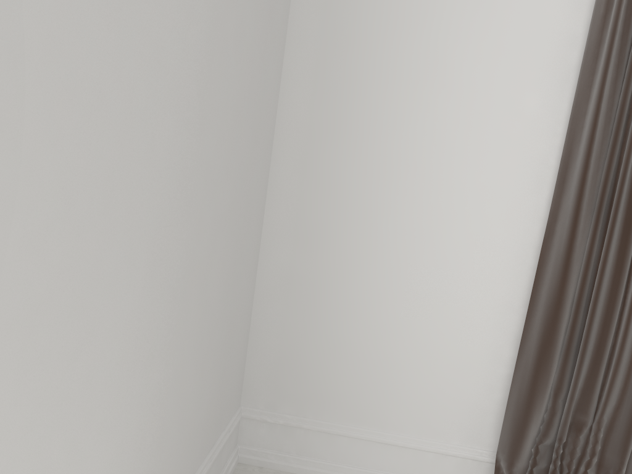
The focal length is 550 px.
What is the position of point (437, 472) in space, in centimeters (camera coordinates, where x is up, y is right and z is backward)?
(-86, 44, -200)

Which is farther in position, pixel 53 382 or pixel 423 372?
pixel 423 372

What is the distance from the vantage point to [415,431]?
2.00 meters

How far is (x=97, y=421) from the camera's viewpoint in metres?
0.91

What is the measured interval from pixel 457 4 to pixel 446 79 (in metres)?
0.25

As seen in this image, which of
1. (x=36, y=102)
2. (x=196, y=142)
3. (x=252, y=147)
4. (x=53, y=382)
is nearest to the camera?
(x=36, y=102)

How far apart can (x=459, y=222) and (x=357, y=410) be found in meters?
0.78

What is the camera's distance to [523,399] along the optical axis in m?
1.85

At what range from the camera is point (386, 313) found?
1.98 meters

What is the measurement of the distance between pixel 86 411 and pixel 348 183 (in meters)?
1.28

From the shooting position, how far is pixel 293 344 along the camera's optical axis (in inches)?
79.8

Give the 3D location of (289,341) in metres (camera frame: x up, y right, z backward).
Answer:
(-0.39, -0.10, -2.03)

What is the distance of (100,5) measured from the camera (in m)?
0.74

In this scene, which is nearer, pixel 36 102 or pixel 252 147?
pixel 36 102

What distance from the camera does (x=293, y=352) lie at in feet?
6.66

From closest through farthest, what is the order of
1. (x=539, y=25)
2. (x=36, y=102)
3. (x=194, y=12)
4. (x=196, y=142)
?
(x=36, y=102)
(x=194, y=12)
(x=196, y=142)
(x=539, y=25)

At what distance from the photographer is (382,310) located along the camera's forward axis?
198 cm

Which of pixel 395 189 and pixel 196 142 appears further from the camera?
pixel 395 189

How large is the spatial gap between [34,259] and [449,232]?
4.90ft

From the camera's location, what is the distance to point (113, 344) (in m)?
0.93

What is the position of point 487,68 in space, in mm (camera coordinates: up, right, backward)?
(575, 587, -1870)

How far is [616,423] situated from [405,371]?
0.70 m

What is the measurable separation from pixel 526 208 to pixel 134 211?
1411mm
